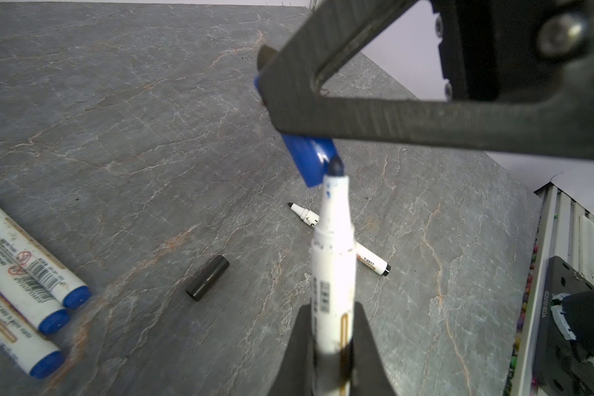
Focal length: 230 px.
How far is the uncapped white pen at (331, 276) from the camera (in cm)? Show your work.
Real span ≈ 1.2 cm
Edge pixels: (311, 276), (355, 276)
Span in pixels = 355 − 311 = 44 px
Depth = focal length × real span ÷ span in pixels = 230 × 1.2 ÷ 44 = 6.3 cm
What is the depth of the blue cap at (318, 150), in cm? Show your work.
Real span ≈ 1.3 cm
Edge pixels: (294, 162), (333, 143)
Span in pixels = √((333 − 294)² + (162 − 143)²) = 43 px
Depth = focal length × real span ÷ span in pixels = 230 × 1.3 ÷ 43 = 7.0 cm
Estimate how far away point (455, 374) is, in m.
0.212
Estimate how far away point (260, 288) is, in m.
0.202
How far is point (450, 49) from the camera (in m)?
0.075
